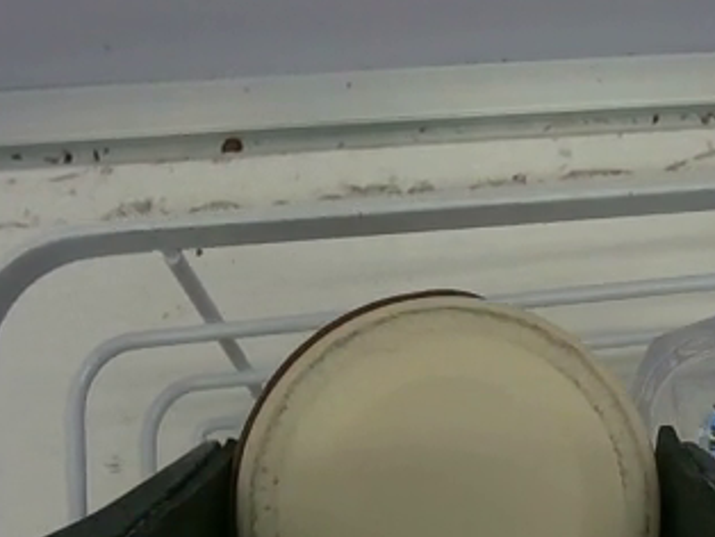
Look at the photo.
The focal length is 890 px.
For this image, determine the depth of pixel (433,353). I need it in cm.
13.1

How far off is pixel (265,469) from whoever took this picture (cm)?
13.0

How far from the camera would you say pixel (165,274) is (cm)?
28.6

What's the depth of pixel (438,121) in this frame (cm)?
30.6

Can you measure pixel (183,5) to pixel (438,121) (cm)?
8.6

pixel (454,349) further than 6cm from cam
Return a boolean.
True

